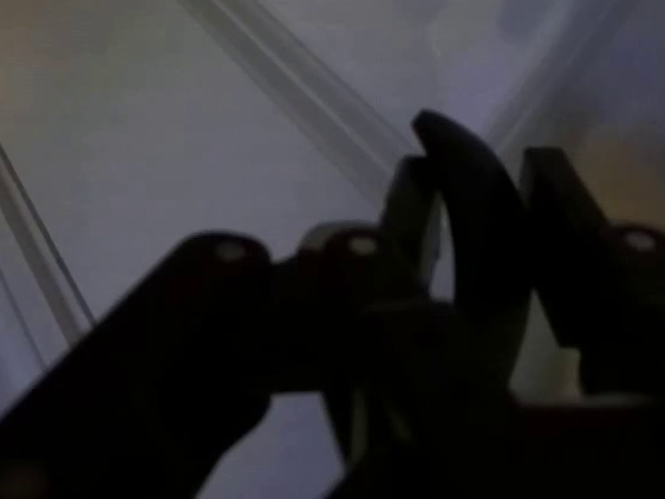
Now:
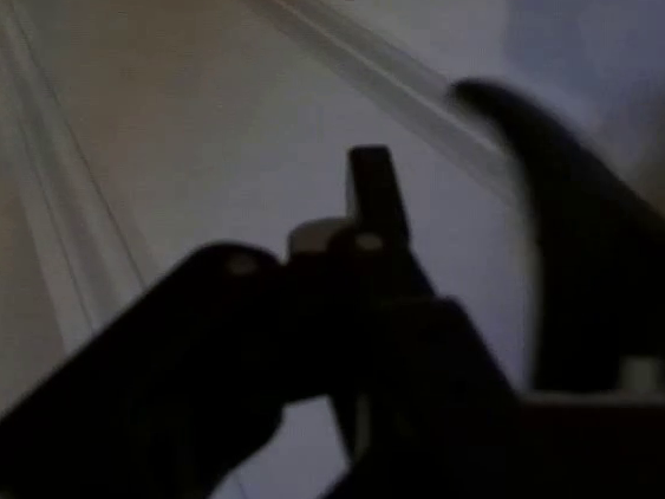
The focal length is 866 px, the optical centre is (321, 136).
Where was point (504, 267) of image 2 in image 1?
[313, 216]
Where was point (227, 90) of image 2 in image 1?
out of view
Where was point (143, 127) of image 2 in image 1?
out of view
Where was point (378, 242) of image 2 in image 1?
on the gripper
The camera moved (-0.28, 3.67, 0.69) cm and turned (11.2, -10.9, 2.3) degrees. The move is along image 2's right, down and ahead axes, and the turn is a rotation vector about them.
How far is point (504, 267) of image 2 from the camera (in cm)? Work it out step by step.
Match in image 1: (313, 216)
Lens distortion: small
Without the rotation = (313, 216) rotated by (-11.2, 10.9, -2.3) degrees = (490, 392)
Shift in y = 392 - 267 = 125 px
Pixels from centre = 392 - 136 = 256 px
Depth = (focal length * move down - pixels from centre * move ahead) / shift = (866 * 3.67 - 256 * 0.69) / 125 = (3178.22 - 176.64) / 125 = 3001.58 / 125 = 24.0 cm
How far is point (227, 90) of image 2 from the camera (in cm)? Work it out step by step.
Match in image 1: out of view, so can't triangulate
Depth by eye ≈ 40.9 cm
